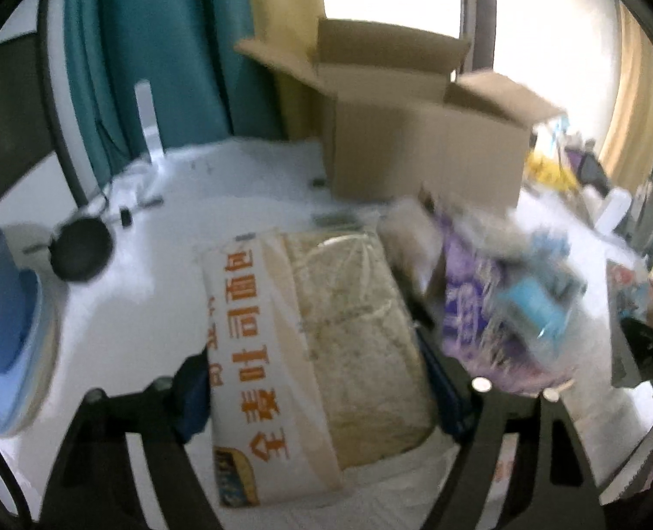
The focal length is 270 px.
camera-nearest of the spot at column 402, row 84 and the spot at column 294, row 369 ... the spot at column 294, row 369
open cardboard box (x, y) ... column 422, row 144
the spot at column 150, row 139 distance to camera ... 34.1 cm
